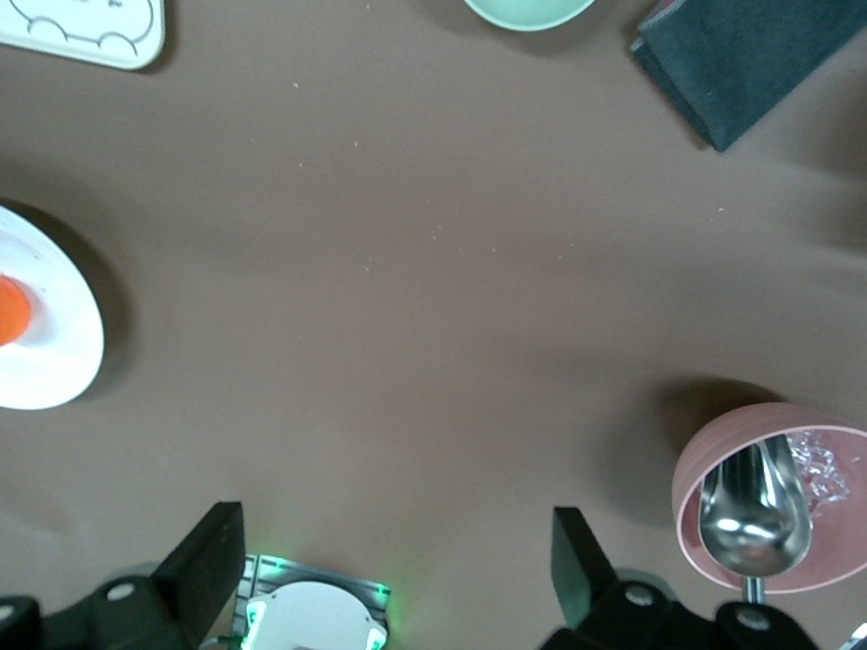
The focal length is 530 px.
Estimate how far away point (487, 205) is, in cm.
45.7
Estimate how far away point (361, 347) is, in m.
0.53
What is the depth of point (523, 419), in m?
0.55
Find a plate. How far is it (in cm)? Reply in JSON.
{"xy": [54, 351], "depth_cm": 53.7}
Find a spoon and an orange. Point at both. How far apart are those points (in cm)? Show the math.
Spoon: pixel (772, 493), depth ~ 49.7 cm
Orange: pixel (11, 310), depth ~ 49.8 cm
Difference in the image plane ~ 75.0 cm
Depth difference = 49.8 - 49.7 = 0.1 cm
Total distance = sqrt(difference in the image plane**2 + depth difference**2) = sqrt(75.0**2 + 0.1**2) = 75.0 cm
